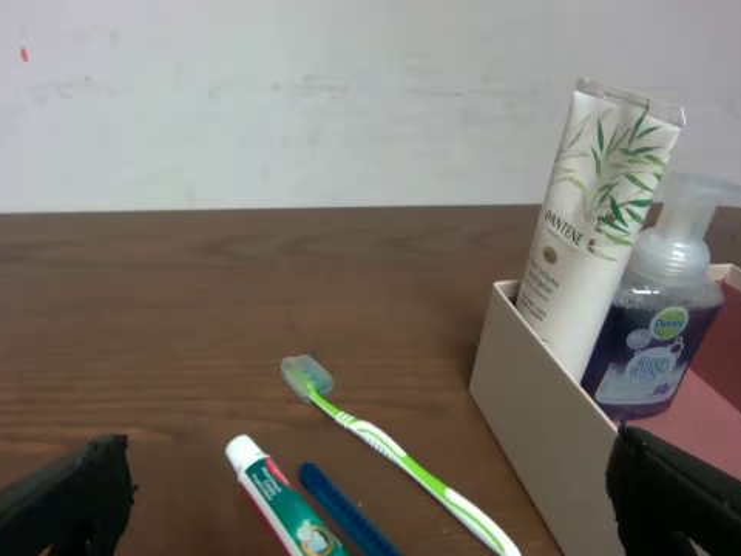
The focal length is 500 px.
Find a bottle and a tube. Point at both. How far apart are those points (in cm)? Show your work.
Bottle: at (667, 301), depth ≈ 29.1 cm
Tube: at (622, 130), depth ≈ 22.8 cm
Gap in the image plane ≈ 10.1 cm
Depth gap = 29.1 − 22.8 = 6.3 cm
Total distance = √(gap in the image plane² + depth gap²) = √(10.1² + 6.3²) = 11.9 cm
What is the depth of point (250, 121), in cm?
55.8
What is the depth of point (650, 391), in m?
0.327
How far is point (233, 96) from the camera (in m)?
0.542
